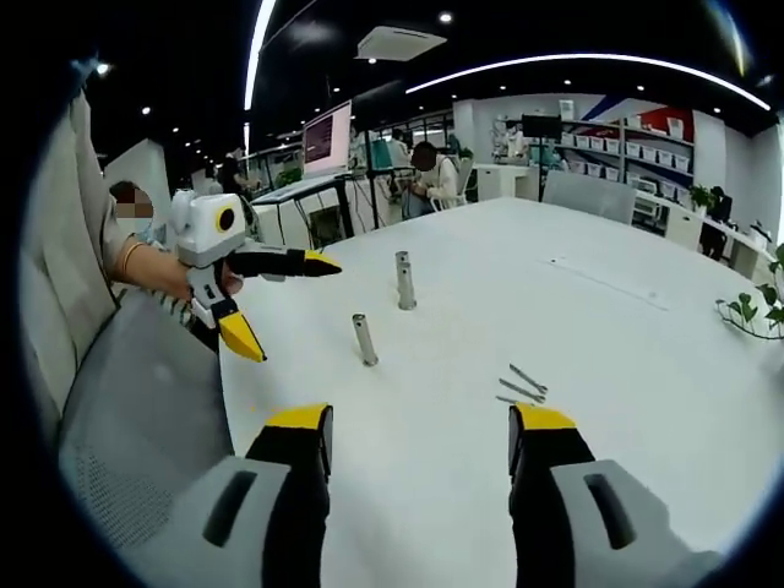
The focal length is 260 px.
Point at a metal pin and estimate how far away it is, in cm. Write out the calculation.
Location: (407, 303)
Endpoints: (405, 262), (407, 309)
Apparent size = √((407 − 405)² + (309 − 262)²) = 47 px
True size ≈ 6.7 cm
Depth = focal length × true size / apparent size = 260 × 6.7 / 47 = 37.1 cm
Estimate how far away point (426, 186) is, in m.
2.270
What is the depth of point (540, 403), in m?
0.204
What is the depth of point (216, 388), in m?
0.261
